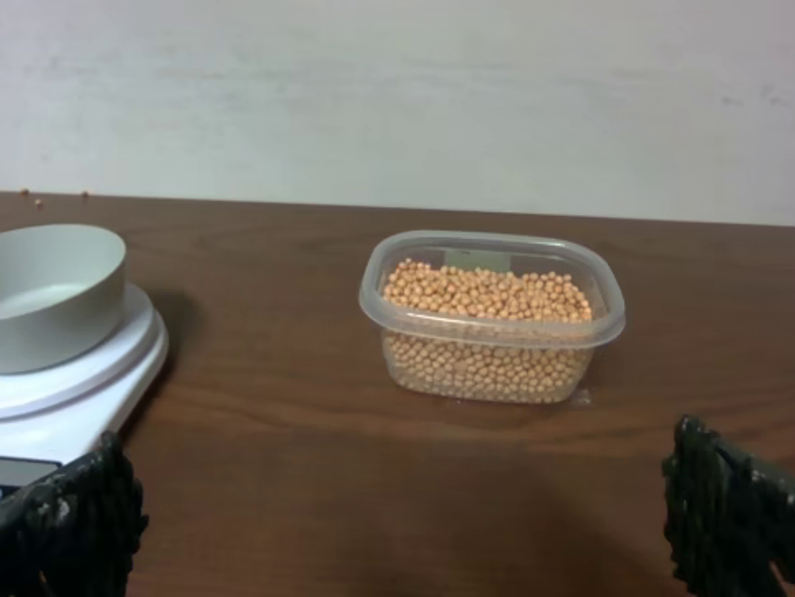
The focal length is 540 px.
> Exercise: find the lateral displacement from the fingertips to the bowl at (15, 299).
Left: 25.8 cm
> How far ahead of your fingertips is the bowl at (15, 299), counting only the way the gripper faces?
About 25.6 cm
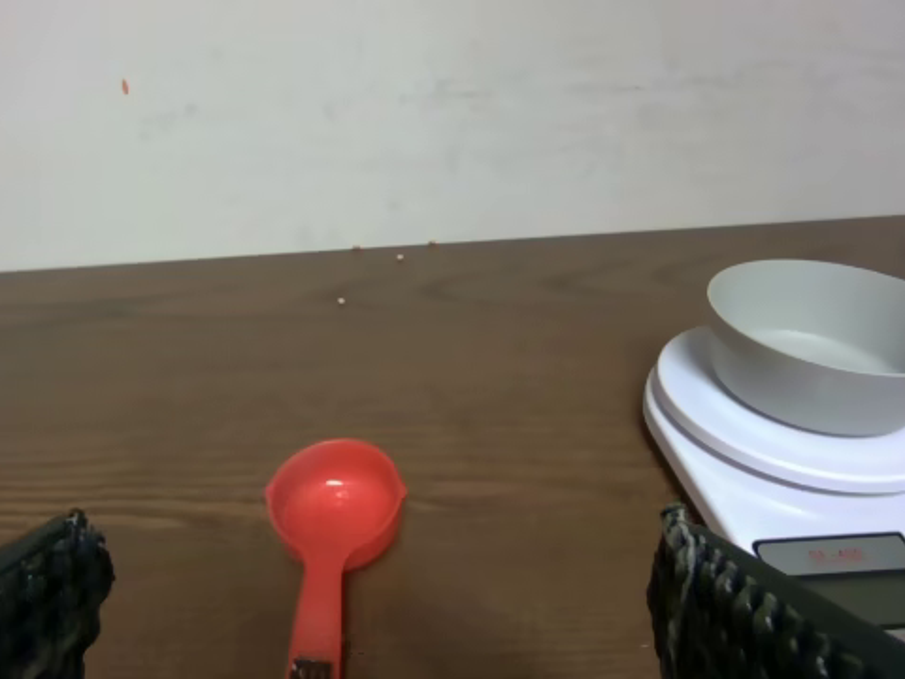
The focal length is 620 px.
> Exercise: find the lateral displacement from the fingertips to the white scale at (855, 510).
Right: 21.5 cm
> How far ahead of your fingertips is the bowl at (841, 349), counting only the way the gripper faces?
About 24.1 cm
